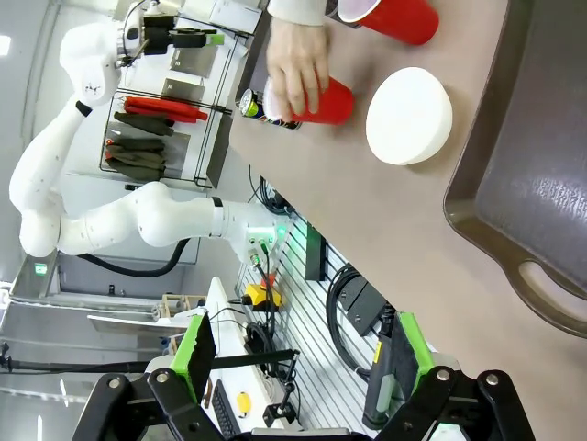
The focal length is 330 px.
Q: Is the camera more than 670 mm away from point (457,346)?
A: no
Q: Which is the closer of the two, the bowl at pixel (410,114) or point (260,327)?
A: bowl at pixel (410,114)
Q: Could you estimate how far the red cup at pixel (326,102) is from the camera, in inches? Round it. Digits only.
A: 18
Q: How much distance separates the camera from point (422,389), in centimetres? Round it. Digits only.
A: 8
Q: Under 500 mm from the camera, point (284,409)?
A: no
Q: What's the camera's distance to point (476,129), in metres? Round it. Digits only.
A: 0.28
